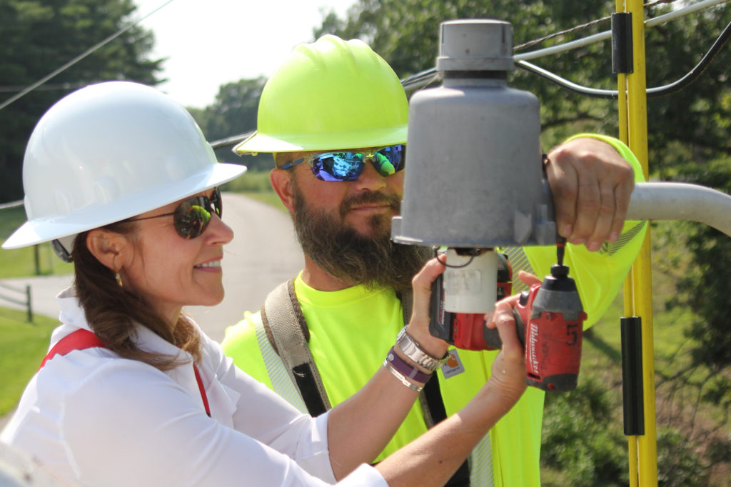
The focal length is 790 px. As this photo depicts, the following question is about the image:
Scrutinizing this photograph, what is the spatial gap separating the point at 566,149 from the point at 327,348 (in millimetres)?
1347

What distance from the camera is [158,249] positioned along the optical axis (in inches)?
82.9

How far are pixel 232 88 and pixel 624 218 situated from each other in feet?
36.7

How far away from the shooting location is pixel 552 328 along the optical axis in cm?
141

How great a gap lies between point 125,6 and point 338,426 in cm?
5082

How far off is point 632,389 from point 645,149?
78 centimetres

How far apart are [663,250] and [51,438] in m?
7.05

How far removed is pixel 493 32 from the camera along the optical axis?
1330 millimetres

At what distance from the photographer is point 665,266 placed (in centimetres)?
757

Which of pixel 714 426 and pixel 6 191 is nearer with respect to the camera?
pixel 714 426

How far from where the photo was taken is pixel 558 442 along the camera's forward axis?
708 centimetres

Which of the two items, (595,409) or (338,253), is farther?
(595,409)

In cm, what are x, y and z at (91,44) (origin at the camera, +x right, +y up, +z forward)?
(-1577, 1142, 4534)

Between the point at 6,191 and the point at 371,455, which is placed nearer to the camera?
the point at 371,455

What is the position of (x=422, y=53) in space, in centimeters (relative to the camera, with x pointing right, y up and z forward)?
(78, 262, 1089)

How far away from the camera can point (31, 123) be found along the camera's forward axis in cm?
4081

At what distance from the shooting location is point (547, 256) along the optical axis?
2.48 meters

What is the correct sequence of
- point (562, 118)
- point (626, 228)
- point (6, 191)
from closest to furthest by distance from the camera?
point (626, 228) < point (562, 118) < point (6, 191)

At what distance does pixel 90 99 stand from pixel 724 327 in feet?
19.2

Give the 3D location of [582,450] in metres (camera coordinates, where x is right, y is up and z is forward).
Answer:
(1.87, -1.78, 6.79)

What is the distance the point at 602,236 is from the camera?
147 cm

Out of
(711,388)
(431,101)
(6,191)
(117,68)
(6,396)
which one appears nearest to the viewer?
(431,101)

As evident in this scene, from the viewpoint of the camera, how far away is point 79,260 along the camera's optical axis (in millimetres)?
2135
